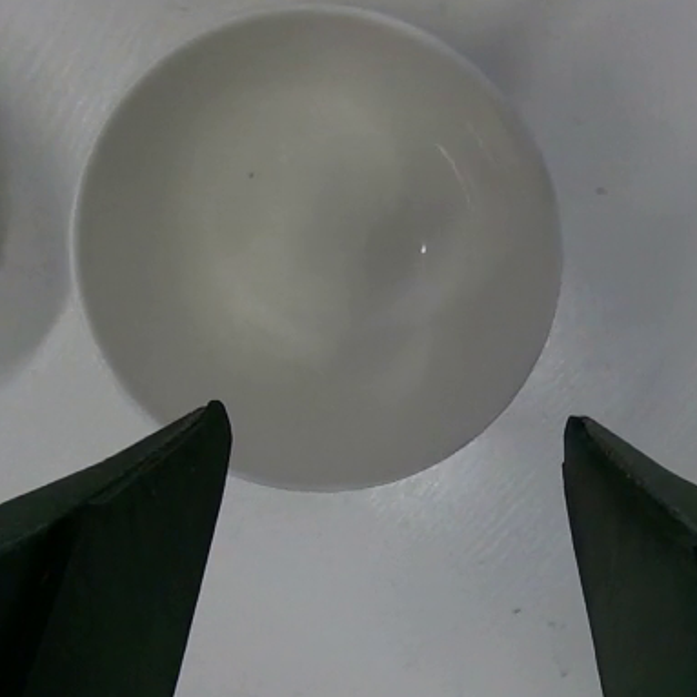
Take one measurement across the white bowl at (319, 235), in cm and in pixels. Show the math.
Actual size ≈ 11.7 cm
Opposite edges: (119, 111), (523, 380)
Size in the image = √((523 − 119)² + (380 − 111)²) = 485 px
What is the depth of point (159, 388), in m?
0.18
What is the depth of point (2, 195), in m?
0.22
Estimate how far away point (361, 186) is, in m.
0.23
